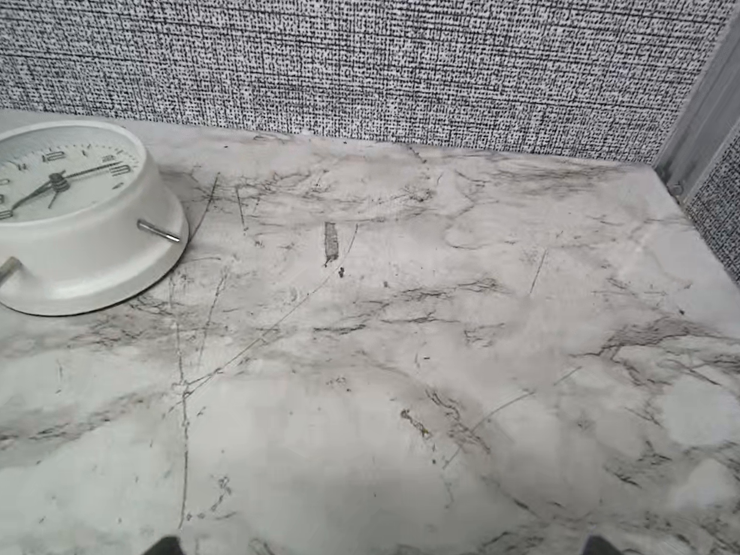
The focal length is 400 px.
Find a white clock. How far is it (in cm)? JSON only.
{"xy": [27, 217], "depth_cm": 21.1}
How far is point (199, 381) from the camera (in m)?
0.206
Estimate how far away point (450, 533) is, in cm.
17.0
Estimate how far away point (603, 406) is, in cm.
21.4
